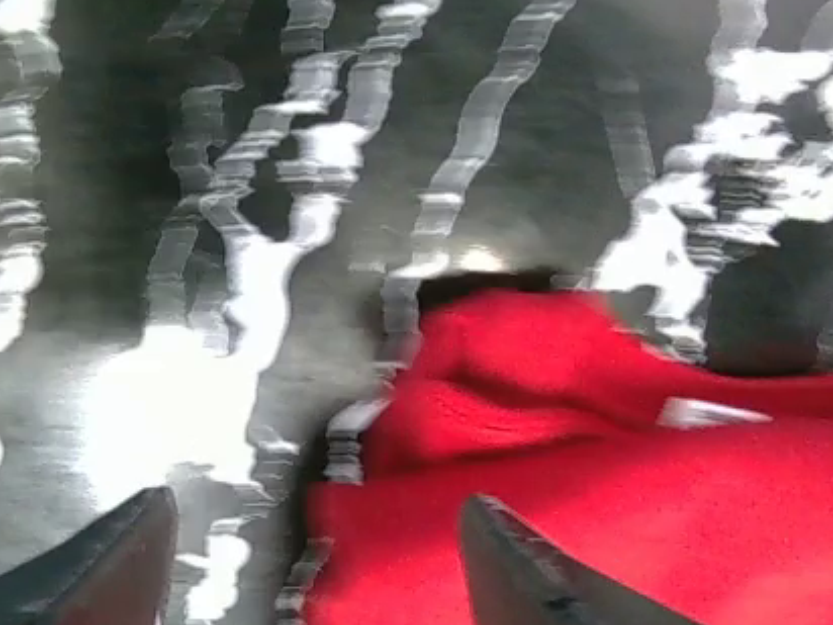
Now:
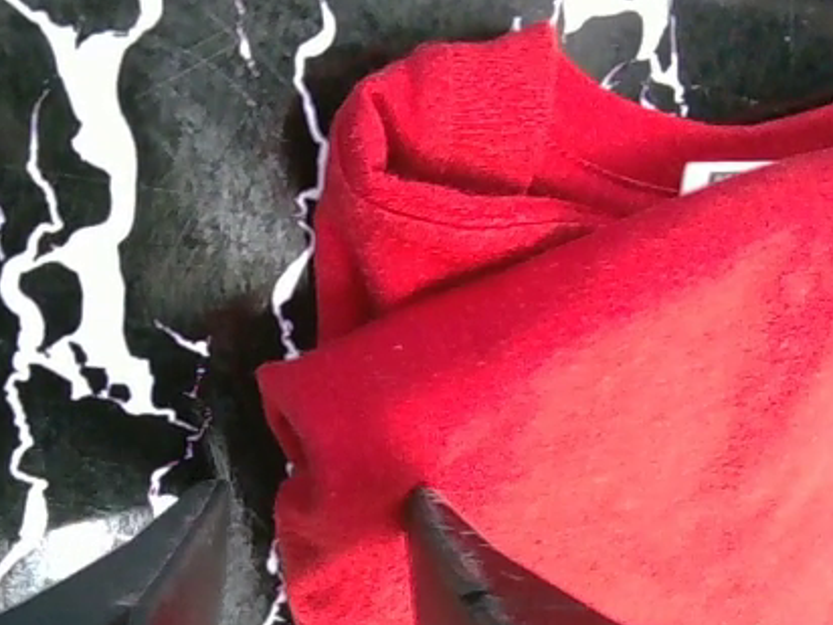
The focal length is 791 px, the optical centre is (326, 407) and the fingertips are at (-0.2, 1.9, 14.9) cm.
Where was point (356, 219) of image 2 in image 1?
[419, 400]
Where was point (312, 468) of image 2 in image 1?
[343, 555]
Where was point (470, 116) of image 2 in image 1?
[523, 348]
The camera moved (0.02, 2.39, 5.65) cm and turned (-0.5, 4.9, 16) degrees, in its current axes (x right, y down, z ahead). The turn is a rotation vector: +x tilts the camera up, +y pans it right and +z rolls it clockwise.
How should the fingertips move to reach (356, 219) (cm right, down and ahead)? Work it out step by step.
Match in image 1: (419, 400)
Lens distortion: small
Without the rotation = (419, 400) rotated by (0.5, -4.9, -16) degrees = (345, 377)
Disparity in y = 377 - 219 = 158 px
Pixels from centre = 377 - 407 = -30 px
Depth = (focal length * move down - pixels from centre * move ahead) / disparity = (791 * 2.39 - (-30) * 5.65) / 158 = (1890.49 - (-169.5)) / 158 = 2059.99 / 158 = 13.0 cm
Right of the camera = (x - centre x) * depth / focal length = (356 - 326) * 13.0 / 791 = 0.5 cm
Down from the camera = (y - centre y) * depth / focal length = (219 - 407) * 13.0 / 791 = -3.1 cm
Offset = (right, down, depth) - fingertips = (0.5, -3.1, 13.0) - (-0.2, 1.9, 14.9) = (0.7, -5.0, -1.9) cm
Would closing now pinch that exact spot? no
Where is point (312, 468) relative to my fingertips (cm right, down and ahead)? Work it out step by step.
Match in image 1: (343, 555)
Lens distortion: small
Without the rotation = (343, 555) rotated by (0.5, -4.9, -16) degrees = (315, 547)
Disparity in y = 547 - 468 = 79 px
Pixels from centre = 547 - 407 = 140 px
Depth = (focal length * move down - pixels from centre * move ahead) / disparity = (791 * 2.39 - 140 * 5.65) / 79 = (1890.49 - 791) / 79 = 1099.49 / 79 = 13.9 cm
Right of the camera = (x - centre x) * depth / focal length = (312 - 326) * 13.9 / 791 = -0.2 cm
Down from the camera = (y - centre y) * depth / focal length = (468 - 407) * 13.9 / 791 = 1.1 cm
Offset = (right, down, depth) - fingertips = (-0.2, 1.1, 13.9) - (-0.2, 1.9, 14.9) = (0.0, -0.8, -1.0) cm
Would closing now pinch that exact spot? maybe
